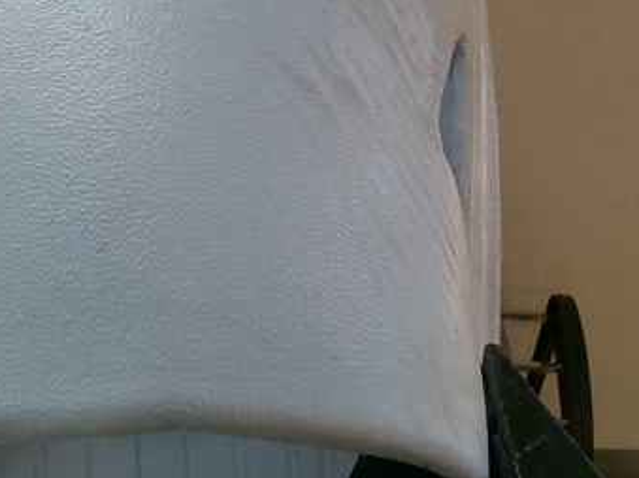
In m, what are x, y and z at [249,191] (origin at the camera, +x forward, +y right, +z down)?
(0.071, -0.006, -0.005)

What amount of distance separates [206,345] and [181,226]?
11 mm

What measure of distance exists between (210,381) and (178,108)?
2.7cm

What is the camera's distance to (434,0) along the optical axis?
0.303 feet

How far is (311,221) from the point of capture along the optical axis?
7.2cm

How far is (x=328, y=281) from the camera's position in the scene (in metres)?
0.071

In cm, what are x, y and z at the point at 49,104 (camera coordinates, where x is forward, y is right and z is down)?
(7.7, -2.7, -1.3)

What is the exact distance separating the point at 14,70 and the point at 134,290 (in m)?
0.030

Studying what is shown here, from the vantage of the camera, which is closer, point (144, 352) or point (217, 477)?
point (144, 352)

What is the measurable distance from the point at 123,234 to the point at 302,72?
0.079 ft

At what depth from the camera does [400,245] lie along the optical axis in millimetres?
77

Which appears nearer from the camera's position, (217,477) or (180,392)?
(180,392)

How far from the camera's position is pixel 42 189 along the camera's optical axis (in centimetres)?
7.3

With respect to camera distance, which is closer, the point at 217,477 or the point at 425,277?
the point at 425,277

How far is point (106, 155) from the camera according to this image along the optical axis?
73mm

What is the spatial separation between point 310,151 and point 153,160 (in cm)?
1.5

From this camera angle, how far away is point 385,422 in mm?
69

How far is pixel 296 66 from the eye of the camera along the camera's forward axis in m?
0.077

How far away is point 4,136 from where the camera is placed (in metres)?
0.077

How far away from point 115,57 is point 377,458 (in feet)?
0.155

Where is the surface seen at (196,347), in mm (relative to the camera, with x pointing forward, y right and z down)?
(65, -10, 9)
